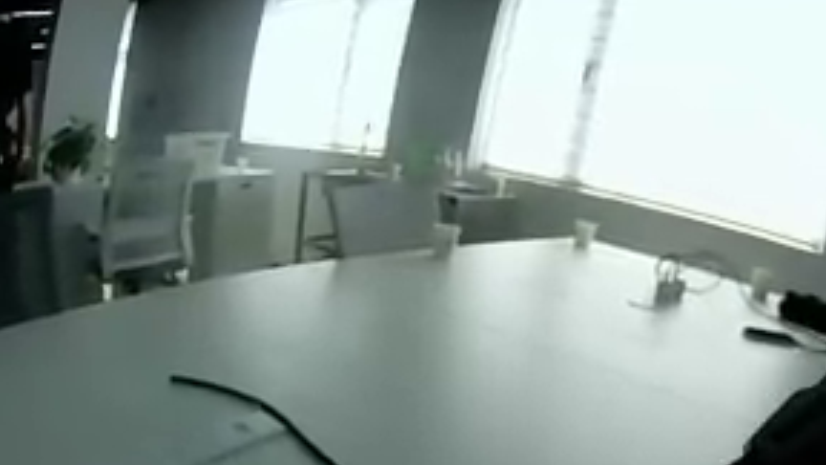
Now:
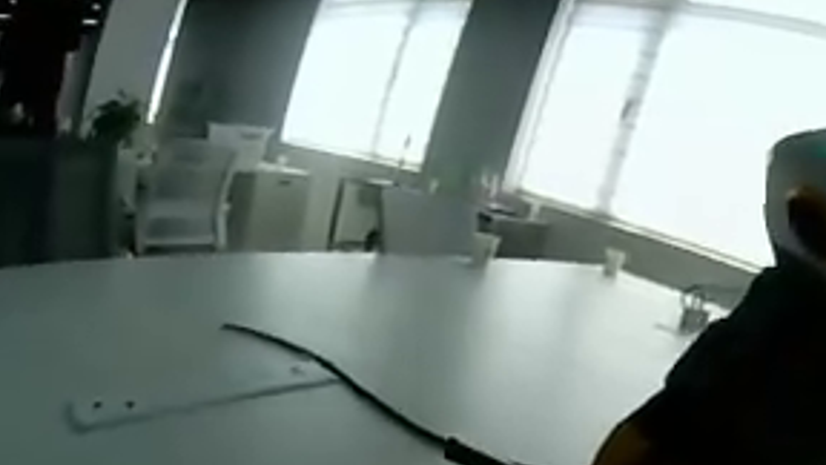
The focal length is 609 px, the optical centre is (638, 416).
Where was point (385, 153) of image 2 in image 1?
[346, 142]
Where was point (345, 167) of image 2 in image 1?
[307, 161]
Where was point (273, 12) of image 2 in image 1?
[221, 13]
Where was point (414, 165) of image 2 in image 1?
[376, 150]
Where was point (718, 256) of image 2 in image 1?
[694, 215]
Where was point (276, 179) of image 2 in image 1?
[238, 183]
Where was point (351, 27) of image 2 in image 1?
[300, 18]
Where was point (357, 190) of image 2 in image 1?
[320, 184]
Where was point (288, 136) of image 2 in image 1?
[247, 136]
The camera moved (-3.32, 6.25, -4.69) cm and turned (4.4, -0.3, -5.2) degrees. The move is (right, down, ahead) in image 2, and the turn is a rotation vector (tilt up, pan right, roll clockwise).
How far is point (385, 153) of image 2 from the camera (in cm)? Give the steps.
In image 1: (346, 142)
Lens distortion: too large to triangulate
Depth ≈ 355.7 cm
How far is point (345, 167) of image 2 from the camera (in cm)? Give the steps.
In image 1: (307, 161)
Lens distortion: too large to triangulate
Depth ≈ 371.1 cm
